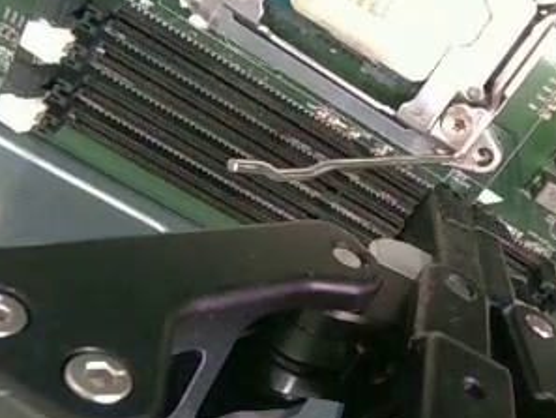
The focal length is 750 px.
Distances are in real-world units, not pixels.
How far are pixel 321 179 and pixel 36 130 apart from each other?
0.237ft

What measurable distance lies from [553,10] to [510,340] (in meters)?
0.10

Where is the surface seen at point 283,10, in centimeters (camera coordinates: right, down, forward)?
(0.2, -4.7, 18.5)

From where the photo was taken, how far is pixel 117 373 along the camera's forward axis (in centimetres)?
7.3

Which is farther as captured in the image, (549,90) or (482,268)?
(549,90)

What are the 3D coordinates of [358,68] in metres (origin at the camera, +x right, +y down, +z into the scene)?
(0.021, -0.035, 0.189)

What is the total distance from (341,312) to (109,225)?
11.8 cm

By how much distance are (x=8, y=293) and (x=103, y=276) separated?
1.1 centimetres

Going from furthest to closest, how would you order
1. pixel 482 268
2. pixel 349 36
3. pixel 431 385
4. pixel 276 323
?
1. pixel 349 36
2. pixel 482 268
3. pixel 276 323
4. pixel 431 385

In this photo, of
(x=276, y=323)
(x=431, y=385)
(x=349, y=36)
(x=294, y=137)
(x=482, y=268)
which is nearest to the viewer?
(x=431, y=385)

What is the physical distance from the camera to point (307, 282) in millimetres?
101

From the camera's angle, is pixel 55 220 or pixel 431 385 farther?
pixel 55 220

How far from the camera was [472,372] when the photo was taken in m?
0.09

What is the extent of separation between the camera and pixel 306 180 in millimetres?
207

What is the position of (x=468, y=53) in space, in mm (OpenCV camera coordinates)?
(46, -38, 178)

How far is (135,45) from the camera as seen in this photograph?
19.8cm

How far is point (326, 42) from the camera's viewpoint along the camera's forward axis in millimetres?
188

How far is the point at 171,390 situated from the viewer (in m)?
0.09

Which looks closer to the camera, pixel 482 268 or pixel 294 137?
pixel 482 268

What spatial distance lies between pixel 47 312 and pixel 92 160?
0.14 metres

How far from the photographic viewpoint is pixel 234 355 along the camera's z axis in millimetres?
109

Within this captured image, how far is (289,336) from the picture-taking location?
10.6 centimetres
